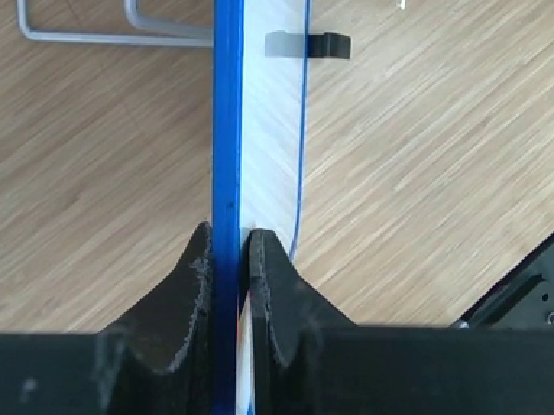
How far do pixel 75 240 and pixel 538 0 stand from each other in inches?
13.34

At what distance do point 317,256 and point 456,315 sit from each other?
0.129 meters

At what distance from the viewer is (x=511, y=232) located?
0.428 meters

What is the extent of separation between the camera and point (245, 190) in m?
0.123

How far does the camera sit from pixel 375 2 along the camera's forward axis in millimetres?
340

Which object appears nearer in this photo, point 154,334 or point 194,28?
point 154,334

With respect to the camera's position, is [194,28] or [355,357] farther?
[194,28]

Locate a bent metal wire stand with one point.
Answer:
(74, 36)

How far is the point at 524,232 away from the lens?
0.433 metres

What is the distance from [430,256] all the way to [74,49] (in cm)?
27.0

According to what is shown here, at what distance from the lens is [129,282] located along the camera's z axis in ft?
1.079

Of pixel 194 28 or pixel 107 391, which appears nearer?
pixel 107 391

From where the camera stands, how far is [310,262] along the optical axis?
37.1 centimetres

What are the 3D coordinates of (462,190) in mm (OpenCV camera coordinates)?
(128, -12, 401)

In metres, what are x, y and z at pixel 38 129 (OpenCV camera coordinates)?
(-0.125, -0.041, 0.289)

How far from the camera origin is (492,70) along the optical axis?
38.5cm

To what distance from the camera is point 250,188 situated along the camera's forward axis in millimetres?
133

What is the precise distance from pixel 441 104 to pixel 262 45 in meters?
0.265
